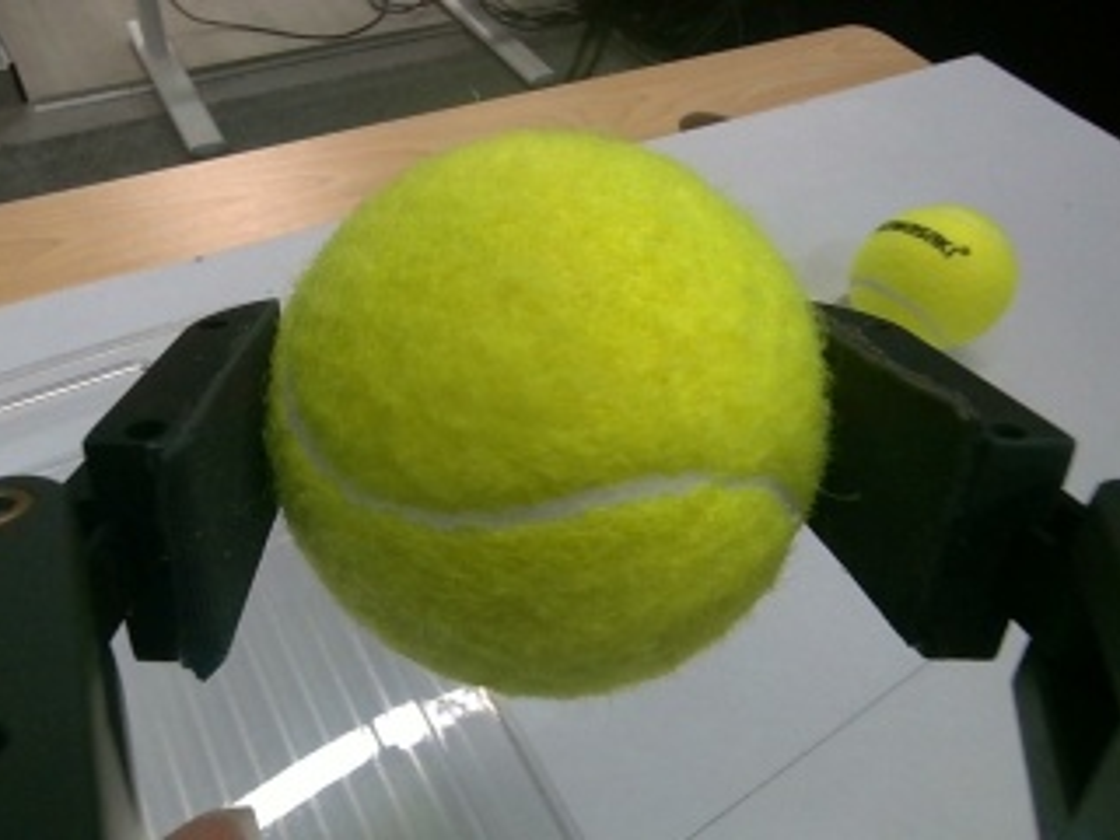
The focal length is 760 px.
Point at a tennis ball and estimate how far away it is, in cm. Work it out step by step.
Position in the image: (932, 278)
Endpoints: (869, 237), (1008, 303)
Size in pixels = √((1008 − 869)² + (303 − 237)²) = 154 px
Physical size ≈ 6.4 cm
Distance from the camera = focal length × physical size ÷ size in pixels = 760 × 6.4 ÷ 154 = 31.6 cm
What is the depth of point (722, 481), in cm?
7.8
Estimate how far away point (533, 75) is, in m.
1.767
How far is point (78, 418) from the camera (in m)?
0.285
